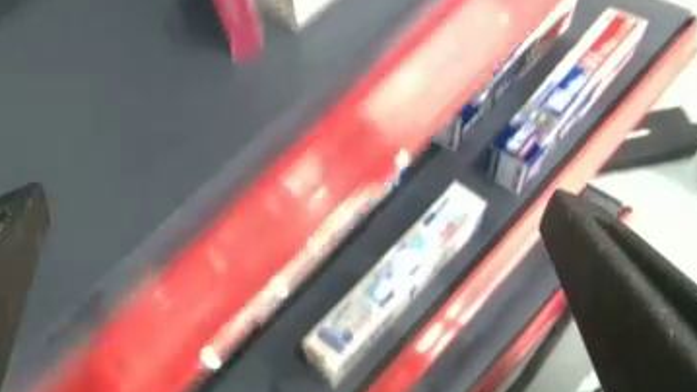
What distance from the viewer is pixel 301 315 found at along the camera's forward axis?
635mm

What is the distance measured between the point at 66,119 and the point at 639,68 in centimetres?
70.8

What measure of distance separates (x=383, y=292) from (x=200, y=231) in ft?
1.292

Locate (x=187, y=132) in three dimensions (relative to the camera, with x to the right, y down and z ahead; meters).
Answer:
(-0.061, -0.024, 0.235)

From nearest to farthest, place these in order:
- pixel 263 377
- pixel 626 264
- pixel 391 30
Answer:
pixel 626 264
pixel 391 30
pixel 263 377

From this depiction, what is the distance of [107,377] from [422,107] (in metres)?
0.161

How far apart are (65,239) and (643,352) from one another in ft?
0.600

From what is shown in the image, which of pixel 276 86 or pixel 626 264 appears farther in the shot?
pixel 276 86

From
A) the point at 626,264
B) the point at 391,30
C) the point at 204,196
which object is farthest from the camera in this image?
the point at 391,30

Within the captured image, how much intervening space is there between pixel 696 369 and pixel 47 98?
9.60 inches

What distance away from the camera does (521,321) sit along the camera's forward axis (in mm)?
1061

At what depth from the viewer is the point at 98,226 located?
21.5 cm

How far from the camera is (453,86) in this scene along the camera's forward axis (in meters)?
0.278

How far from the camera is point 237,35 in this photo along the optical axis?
0.250 metres

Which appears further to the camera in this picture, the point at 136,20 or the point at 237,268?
the point at 136,20

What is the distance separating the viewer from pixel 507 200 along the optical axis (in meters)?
0.702

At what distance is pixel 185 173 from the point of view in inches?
8.85

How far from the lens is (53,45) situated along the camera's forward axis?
0.268m

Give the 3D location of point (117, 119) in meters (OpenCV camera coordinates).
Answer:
(-0.091, -0.031, 0.242)

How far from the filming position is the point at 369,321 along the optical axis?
22.79 inches

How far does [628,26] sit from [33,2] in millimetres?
659

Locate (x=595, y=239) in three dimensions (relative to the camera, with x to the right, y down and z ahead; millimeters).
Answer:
(42, 8, 117)

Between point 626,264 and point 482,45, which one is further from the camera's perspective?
point 482,45
